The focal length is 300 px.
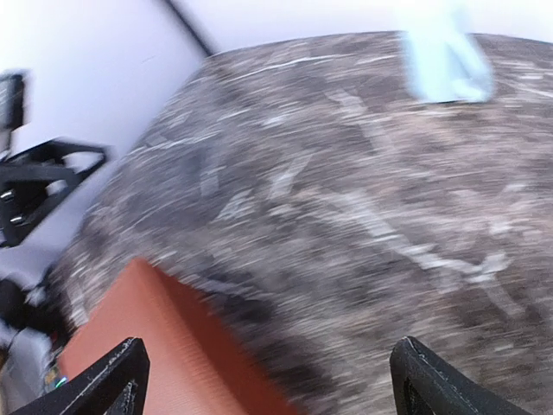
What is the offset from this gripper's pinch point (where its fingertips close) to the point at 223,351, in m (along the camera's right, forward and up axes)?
(-0.036, 0.121, -0.062)

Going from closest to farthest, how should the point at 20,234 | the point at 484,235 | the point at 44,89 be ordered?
1. the point at 20,234
2. the point at 484,235
3. the point at 44,89

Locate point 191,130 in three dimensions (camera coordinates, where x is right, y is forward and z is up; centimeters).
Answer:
(-14.5, 52.9, 14.4)

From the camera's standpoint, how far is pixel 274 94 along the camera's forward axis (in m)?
0.457

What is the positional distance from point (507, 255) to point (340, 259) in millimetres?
149

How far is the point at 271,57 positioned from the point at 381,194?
1.339ft

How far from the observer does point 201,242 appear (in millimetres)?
356

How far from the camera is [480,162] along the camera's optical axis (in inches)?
9.14

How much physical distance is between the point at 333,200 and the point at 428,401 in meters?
0.239

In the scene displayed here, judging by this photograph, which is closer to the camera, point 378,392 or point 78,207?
point 378,392

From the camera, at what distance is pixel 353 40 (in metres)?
0.443

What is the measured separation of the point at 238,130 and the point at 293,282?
0.271 metres

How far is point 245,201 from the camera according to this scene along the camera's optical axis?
357 millimetres

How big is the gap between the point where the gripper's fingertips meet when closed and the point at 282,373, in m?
0.159

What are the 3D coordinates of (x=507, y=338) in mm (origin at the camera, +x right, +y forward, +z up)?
(175, 153, -95)

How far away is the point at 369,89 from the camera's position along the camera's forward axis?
35.7cm

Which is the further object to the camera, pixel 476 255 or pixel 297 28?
pixel 297 28

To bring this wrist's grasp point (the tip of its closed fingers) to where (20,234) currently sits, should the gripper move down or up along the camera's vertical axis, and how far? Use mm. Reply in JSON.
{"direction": "up", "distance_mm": 31}

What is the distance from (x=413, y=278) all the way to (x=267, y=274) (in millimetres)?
138

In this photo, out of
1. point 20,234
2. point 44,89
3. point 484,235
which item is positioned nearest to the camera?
point 20,234

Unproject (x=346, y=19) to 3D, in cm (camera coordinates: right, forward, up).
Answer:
(14.8, 46.8, 35.6)

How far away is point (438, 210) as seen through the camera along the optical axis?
234mm

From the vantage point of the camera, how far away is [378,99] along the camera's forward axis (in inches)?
13.37

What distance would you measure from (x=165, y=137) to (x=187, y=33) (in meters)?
0.371

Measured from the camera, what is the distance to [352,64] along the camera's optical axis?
0.405 meters

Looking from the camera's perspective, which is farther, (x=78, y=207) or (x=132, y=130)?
(x=132, y=130)

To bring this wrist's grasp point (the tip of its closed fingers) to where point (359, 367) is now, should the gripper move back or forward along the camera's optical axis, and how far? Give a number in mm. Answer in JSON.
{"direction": "forward", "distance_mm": 107}
